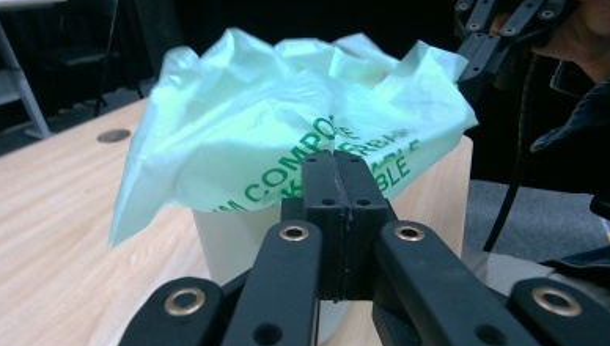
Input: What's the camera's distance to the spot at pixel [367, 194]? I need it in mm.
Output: 87 mm
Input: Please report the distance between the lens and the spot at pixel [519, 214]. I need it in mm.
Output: 1364 mm
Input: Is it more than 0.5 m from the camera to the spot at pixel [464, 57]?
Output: no
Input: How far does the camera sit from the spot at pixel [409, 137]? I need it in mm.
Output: 145 mm
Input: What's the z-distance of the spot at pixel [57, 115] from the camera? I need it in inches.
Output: 84.3 in
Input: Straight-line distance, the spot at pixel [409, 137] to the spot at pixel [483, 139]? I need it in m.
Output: 1.174 m
